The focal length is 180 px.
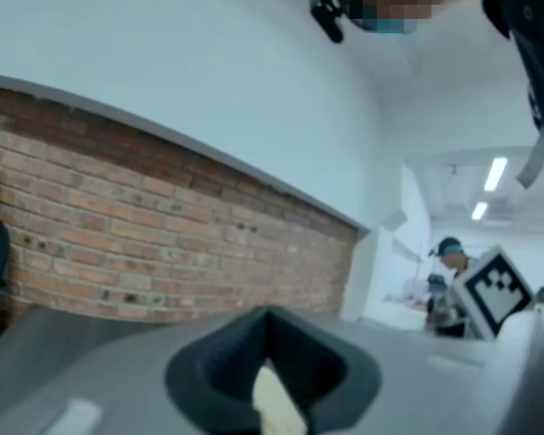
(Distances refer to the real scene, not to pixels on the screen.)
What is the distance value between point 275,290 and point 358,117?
138.7cm

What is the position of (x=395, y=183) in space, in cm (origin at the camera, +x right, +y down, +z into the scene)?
(100.6, -28.0, 128.9)

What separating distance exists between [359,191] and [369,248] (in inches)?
19.55

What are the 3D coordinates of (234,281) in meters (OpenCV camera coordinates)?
(-0.164, 0.280, 0.742)

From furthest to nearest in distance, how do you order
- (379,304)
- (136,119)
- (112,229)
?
(379,304)
(112,229)
(136,119)

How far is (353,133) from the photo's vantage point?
3.799 ft

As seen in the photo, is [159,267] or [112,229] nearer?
[112,229]

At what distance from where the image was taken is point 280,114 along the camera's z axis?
722 millimetres

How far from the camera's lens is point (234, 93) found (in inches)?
22.88

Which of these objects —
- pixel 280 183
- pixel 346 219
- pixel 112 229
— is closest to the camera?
pixel 112 229

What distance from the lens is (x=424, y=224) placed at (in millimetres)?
3580

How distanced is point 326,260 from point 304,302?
32.4 centimetres

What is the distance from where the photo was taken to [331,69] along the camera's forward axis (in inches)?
40.14

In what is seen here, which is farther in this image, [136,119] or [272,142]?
[272,142]

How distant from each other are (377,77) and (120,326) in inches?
109.92

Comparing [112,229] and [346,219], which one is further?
[346,219]

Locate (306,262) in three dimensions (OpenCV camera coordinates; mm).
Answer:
(207, 270, 1042)

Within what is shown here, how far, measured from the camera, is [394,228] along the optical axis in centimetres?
149.1

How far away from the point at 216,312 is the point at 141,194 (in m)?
0.550

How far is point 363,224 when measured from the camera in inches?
48.71

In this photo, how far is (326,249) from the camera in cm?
117.2

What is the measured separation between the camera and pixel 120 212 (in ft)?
1.552

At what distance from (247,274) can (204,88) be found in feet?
2.511
